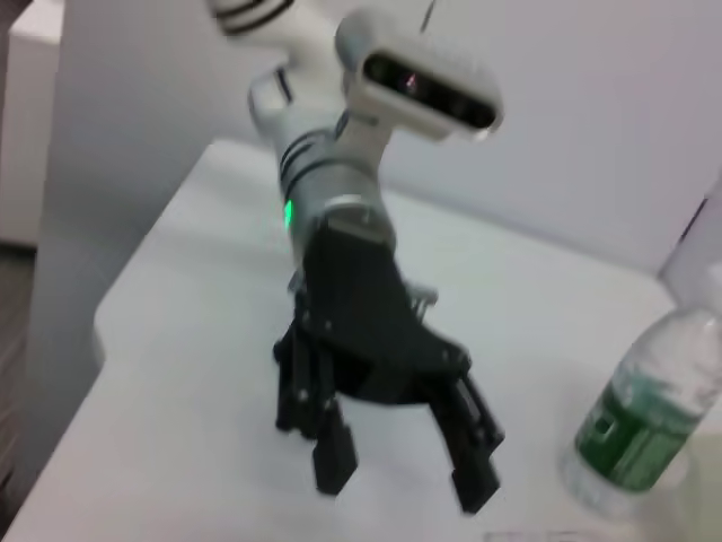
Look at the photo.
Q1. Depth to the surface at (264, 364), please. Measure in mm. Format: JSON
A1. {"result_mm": 486}

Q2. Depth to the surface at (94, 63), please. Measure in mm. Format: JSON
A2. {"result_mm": 813}

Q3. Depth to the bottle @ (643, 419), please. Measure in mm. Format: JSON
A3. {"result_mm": 429}

